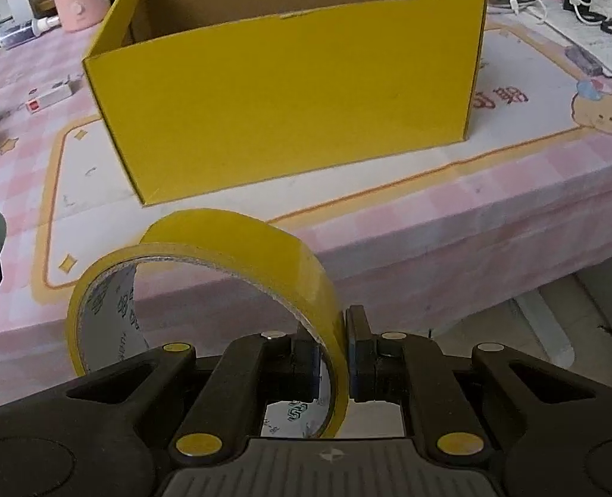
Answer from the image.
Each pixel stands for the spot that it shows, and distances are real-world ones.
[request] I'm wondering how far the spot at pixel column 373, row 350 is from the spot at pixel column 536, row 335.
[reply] Around 105.1 centimetres
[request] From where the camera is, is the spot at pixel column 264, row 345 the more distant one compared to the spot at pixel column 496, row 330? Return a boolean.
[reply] False
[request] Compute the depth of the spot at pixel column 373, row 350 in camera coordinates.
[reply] Around 9.9 centimetres
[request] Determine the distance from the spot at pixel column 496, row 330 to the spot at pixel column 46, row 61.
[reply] Around 106.6 centimetres
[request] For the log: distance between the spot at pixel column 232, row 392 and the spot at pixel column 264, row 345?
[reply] Around 2.4 centimetres
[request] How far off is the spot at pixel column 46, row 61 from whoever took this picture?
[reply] Around 49.6 centimetres
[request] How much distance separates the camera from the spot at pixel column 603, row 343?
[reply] Around 92.0 centimetres
